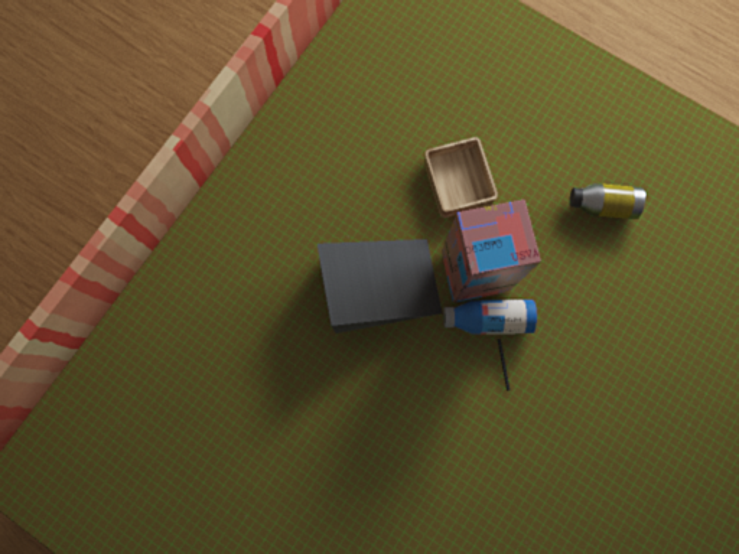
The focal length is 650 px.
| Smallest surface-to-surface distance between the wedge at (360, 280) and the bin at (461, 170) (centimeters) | 4.4 |
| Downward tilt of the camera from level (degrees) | 78 |
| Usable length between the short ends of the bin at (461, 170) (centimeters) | 9.8 |
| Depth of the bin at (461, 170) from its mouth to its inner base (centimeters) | 3.1 |
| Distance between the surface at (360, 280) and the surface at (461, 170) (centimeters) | 25.7 |
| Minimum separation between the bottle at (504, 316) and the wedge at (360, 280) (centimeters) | 1.0 |
